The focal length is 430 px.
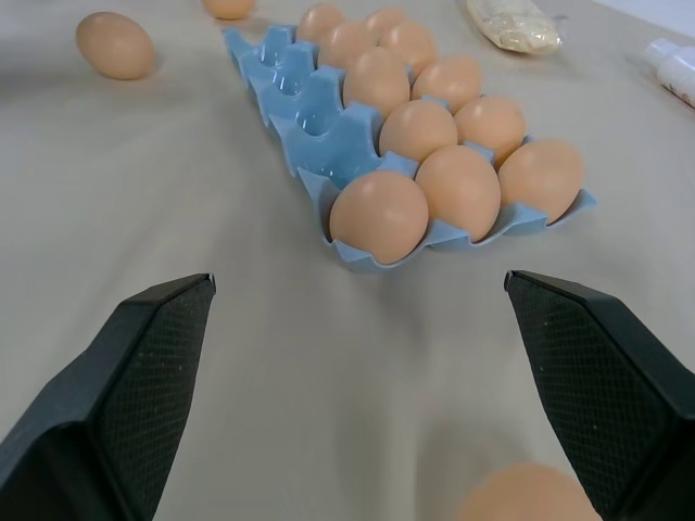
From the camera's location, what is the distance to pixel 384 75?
26.6 cm

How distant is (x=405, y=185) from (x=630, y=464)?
14.6cm

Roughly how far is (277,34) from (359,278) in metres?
0.234

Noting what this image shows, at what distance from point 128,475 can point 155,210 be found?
18.3cm

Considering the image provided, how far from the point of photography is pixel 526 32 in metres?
0.424

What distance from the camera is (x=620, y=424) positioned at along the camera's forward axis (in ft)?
0.211

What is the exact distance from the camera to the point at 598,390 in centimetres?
6.9

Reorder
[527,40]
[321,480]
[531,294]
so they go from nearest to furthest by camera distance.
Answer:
1. [531,294]
2. [321,480]
3. [527,40]

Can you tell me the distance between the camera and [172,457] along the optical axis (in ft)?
0.247

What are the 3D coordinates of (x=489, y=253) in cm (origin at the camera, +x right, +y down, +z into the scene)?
(7.7, -0.2, 22.2)

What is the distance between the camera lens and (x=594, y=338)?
0.070 metres

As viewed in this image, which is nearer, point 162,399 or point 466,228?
point 162,399

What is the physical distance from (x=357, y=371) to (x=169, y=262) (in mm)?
101

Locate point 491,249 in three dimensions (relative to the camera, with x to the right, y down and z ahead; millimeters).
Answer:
(78, -4, 224)

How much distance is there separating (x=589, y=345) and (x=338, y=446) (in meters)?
0.099

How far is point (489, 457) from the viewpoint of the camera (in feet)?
0.479

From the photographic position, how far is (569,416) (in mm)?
77

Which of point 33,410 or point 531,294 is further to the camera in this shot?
point 531,294

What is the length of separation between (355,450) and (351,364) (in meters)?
0.034

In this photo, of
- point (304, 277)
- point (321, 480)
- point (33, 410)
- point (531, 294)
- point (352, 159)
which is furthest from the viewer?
point (352, 159)

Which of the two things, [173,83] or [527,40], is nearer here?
[173,83]

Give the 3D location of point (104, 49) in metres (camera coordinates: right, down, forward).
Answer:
(-0.158, -0.139, 0.285)

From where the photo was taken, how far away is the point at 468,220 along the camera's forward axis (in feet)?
0.669
